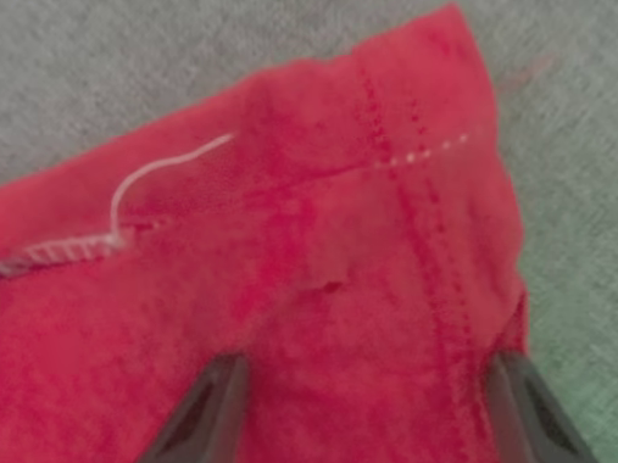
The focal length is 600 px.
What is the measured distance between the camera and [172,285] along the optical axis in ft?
0.351

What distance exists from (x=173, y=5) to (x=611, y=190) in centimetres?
8.5

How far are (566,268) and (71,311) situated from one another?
0.292ft

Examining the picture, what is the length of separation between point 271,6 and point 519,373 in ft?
0.252

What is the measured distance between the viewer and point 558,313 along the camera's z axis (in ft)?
0.343

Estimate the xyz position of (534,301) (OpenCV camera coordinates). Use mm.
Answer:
(41, 13, 105)

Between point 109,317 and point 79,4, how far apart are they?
0.186 feet

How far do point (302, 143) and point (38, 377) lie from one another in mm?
63

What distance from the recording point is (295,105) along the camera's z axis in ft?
0.340

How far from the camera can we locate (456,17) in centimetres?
10.6

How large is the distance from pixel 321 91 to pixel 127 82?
36 mm

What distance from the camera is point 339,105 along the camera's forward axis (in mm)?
102

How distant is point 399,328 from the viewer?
0.335ft

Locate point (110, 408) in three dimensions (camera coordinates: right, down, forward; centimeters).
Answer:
(-3.5, 3.2, 10.7)

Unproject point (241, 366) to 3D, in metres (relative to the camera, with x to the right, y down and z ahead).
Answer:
(-0.011, 0.023, 0.102)

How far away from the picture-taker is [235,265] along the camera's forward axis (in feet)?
0.345

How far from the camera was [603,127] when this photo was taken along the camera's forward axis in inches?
4.10

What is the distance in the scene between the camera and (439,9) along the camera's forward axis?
107 millimetres
